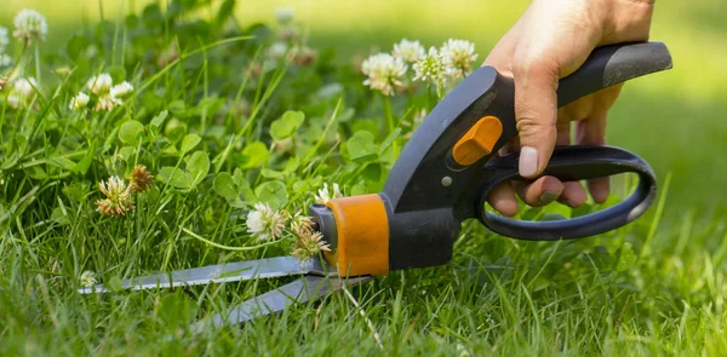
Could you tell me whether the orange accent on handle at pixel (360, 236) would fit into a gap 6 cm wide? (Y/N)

Y

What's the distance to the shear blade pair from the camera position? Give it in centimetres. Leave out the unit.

75.8

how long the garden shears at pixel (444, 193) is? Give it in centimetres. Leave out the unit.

34.0

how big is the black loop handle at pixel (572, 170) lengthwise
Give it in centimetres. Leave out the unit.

10.6

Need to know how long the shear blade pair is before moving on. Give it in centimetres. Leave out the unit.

15.8

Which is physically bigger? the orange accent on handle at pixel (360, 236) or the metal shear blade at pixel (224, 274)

metal shear blade

